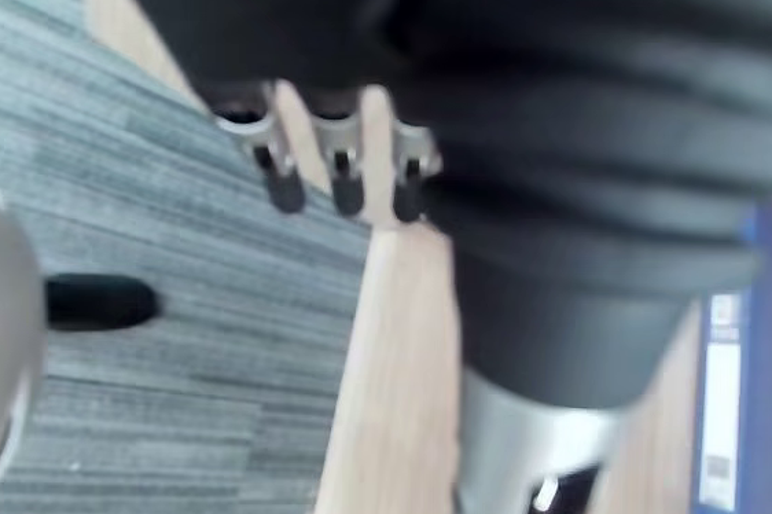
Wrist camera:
In the actual world, the blue cover @ 761,450 is how far from the white label @ 719,456? Answer: Best guess: 3.9 cm.
What's the real length of the white label @ 719,456, longest dimension? Answer: close to 13.1 cm
